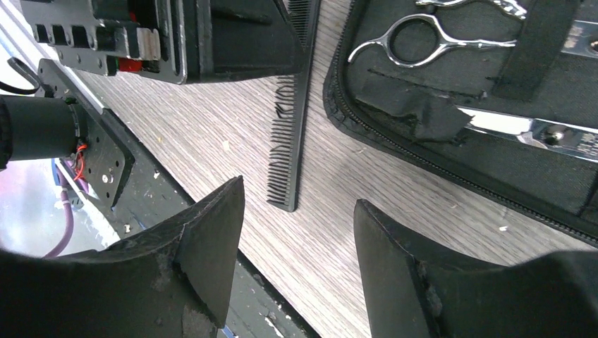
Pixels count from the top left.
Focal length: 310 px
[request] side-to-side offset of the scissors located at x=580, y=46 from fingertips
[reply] 0.106 metres to the right, approximately.
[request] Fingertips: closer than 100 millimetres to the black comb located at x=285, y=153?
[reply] Yes.
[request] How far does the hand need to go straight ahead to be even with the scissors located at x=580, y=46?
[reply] That'd be 0.025 metres.
